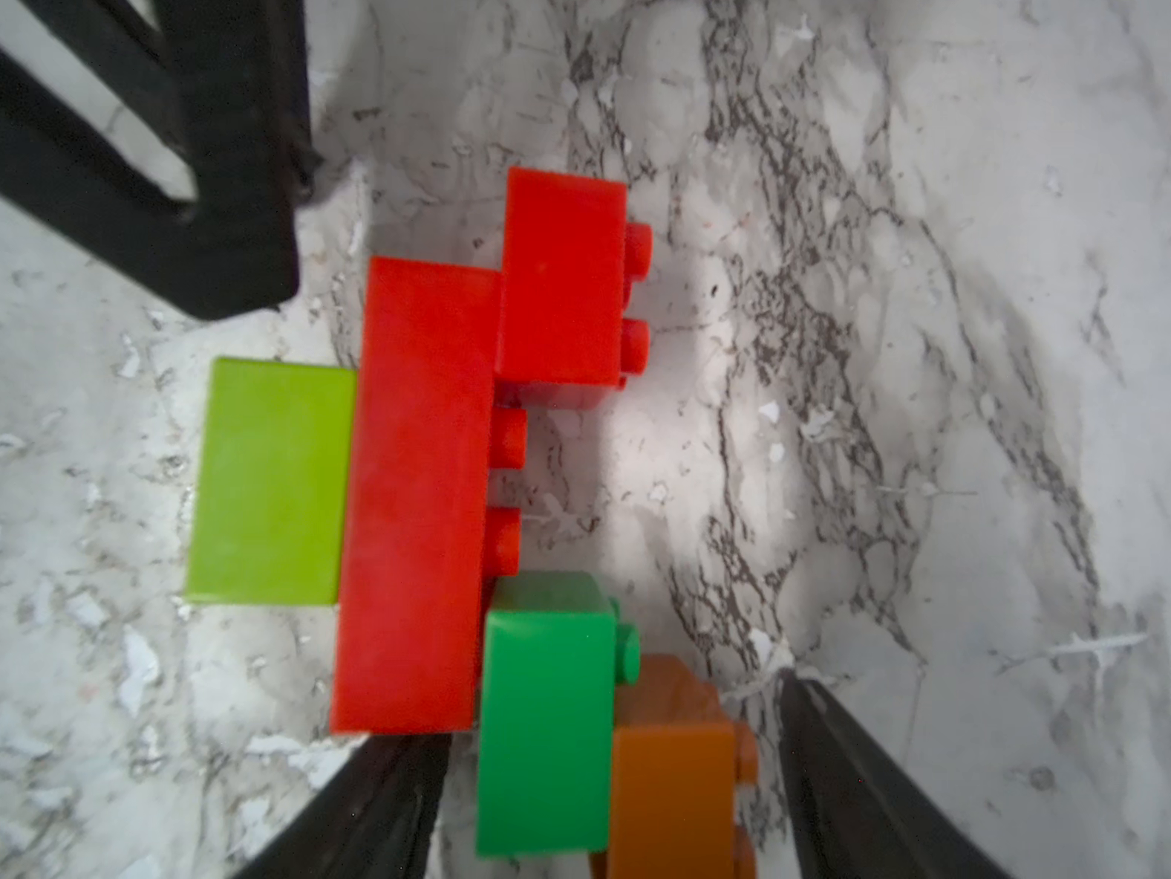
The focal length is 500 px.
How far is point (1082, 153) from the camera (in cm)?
13.6
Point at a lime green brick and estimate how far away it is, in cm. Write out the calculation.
Position in the image: (265, 555)
Opposite edges: (199, 478), (345, 492)
Apparent size = sqrt((345 - 199)^2 + (492 - 478)^2) = 147 px
True size: about 1.9 cm
Depth = focal length * true size / apparent size = 500 * 1.9 / 147 = 6.5 cm
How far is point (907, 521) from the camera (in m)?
0.119
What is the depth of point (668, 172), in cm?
11.6
